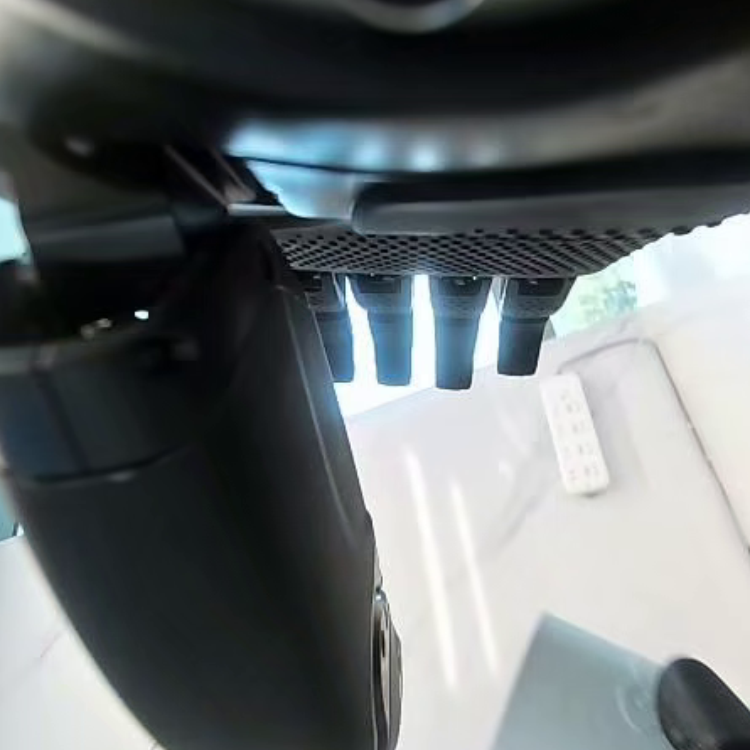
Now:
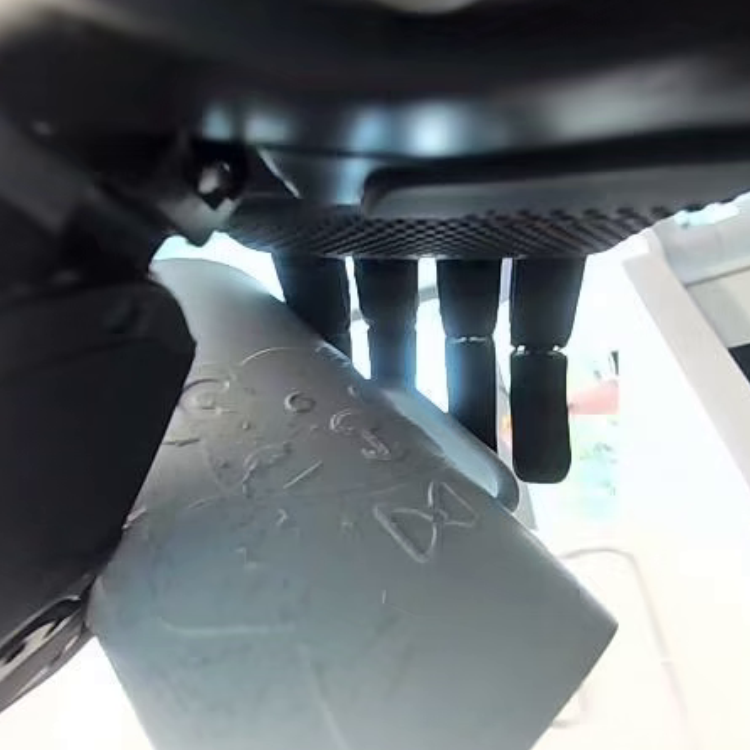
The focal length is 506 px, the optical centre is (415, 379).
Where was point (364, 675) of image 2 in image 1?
out of view
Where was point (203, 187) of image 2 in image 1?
moved
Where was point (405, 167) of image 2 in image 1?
on the gripper
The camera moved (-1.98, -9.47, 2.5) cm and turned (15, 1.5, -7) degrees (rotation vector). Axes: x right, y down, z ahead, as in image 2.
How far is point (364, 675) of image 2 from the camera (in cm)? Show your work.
Match in image 1: out of view, so can't triangulate
Estimated depth ≈ 6.5 cm
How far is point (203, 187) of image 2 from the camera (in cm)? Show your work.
Match in image 1: it moved, so can't triangulate
Estimated depth ≈ 5.8 cm
